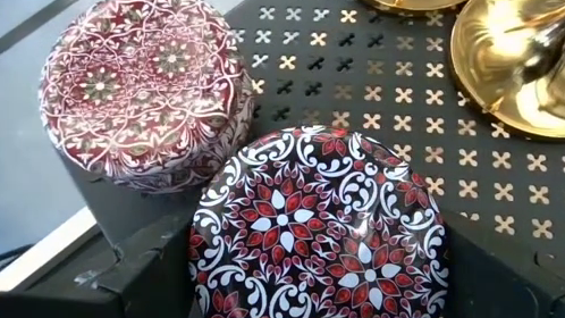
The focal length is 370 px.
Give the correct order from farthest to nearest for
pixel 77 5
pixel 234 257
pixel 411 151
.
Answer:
pixel 77 5 > pixel 411 151 > pixel 234 257

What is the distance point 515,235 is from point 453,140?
0.037 meters

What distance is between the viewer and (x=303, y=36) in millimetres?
147

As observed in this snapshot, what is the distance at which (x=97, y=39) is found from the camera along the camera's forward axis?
4.28 inches

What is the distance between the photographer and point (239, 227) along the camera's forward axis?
0.082 meters

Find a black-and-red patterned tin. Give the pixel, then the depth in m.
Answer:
(318, 244), 0.080 m

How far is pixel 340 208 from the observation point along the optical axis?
82mm

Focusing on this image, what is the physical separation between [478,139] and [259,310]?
98 mm

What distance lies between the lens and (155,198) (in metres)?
0.135

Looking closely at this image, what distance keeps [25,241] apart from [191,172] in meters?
1.382

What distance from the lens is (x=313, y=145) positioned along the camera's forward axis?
8.5 centimetres

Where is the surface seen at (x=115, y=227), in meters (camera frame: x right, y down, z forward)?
(-0.061, 0.025, 0.132)

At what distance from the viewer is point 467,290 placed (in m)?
0.060

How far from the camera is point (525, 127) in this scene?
0.410ft

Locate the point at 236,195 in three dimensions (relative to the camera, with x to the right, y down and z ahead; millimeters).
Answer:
(-11, 8, 84)

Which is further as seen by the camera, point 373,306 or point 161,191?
point 161,191

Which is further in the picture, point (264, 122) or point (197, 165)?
point (264, 122)

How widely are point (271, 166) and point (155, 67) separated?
0.048 metres
